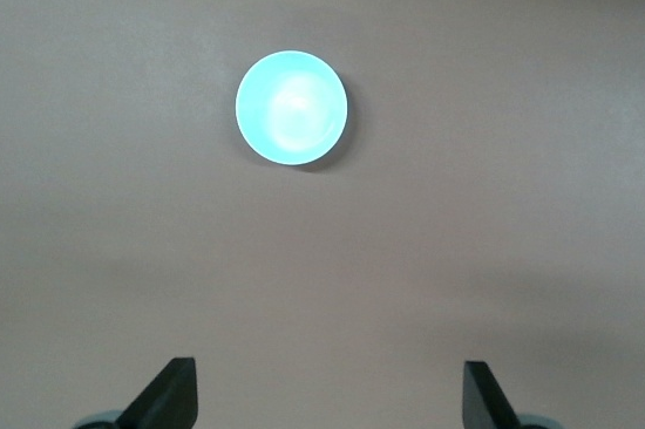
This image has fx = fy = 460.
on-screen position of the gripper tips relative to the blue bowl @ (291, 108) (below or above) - Below
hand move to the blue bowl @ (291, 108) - Left 0.068 metres, up 0.128 metres, forward 0.365 metres
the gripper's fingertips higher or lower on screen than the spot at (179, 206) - Lower
